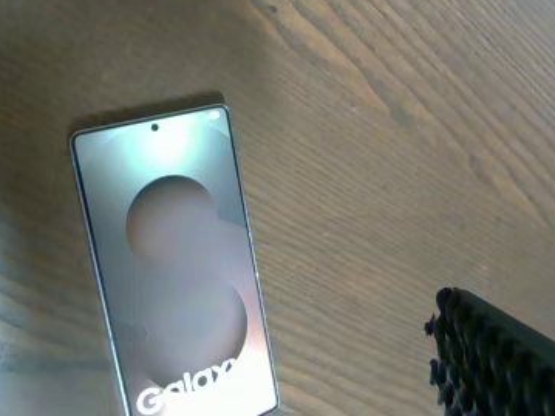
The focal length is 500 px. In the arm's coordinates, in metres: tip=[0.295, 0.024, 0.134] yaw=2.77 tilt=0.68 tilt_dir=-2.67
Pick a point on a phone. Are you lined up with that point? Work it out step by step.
Phone: at (155, 163)
Where the gripper would land if it went straight down: (66, 221)
Gap right in the image ≈ 0.037 m
Gap up in the image ≈ 0.026 m
Image right, in the arm's axes = (cos(yaw), sin(yaw)) = (cos(2.77), sin(2.77)) = (-0.932, 0.363)
Image up, in the arm's axes = (-sin(yaw), cos(yaw)) = (-0.363, -0.932)
Move = gap right × image right + gap up × image up = 0.037 × (-0.932, 0.363) + 0.026 × (-0.363, -0.932) = (-0.044, -0.011) m
Target = tip + move = (0.295, 0.024) + (-0.044, -0.011) = (0.251, 0.013) m
Distance to move = √((-0.044)² + (-0.011)²) = 0.045 m
Lined up (within 0.02 m)? 0.045 ≥ 0.02, so no
